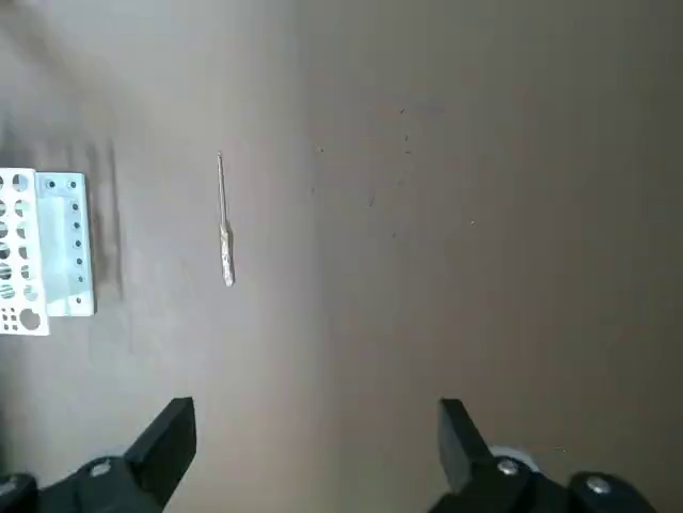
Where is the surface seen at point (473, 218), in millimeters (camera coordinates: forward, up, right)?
(574, 55, 181)

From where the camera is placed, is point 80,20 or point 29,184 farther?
point 80,20

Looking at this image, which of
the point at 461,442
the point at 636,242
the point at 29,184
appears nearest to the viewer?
the point at 461,442

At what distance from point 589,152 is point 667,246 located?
6.61 inches

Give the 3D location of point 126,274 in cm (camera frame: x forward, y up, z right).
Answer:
(63.1, -2.4, -33.2)

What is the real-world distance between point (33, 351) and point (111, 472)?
73.3cm

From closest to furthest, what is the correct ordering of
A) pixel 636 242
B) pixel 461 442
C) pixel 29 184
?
1. pixel 461 442
2. pixel 29 184
3. pixel 636 242

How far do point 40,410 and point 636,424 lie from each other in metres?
0.933

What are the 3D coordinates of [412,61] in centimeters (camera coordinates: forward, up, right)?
(55.1, 26.3, 9.3)

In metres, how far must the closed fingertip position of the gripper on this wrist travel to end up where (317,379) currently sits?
0.492

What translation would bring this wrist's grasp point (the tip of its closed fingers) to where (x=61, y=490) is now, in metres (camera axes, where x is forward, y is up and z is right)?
(-0.060, 0.001, -0.057)

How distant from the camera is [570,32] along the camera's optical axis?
0.529 m

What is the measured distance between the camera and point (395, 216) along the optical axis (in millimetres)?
583

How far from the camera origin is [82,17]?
0.581 meters

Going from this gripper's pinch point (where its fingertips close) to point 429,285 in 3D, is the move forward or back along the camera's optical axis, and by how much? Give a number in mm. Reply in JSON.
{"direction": "forward", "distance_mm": 437}

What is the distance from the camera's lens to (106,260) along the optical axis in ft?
2.070

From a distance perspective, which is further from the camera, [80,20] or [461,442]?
[80,20]

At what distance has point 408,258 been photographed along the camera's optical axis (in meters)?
0.590

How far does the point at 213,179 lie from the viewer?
598 millimetres

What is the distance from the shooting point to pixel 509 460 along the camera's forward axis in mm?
97

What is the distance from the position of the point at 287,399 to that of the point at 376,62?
506 millimetres

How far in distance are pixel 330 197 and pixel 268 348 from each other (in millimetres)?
247

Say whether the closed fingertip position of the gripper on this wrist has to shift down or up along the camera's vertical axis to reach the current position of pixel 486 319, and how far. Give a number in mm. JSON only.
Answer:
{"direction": "down", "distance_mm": 33}

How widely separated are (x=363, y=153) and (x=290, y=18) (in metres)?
0.205

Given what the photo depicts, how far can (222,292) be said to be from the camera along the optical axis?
622mm

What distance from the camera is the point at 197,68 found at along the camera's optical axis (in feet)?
1.893

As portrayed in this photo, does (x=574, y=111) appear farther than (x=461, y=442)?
Yes
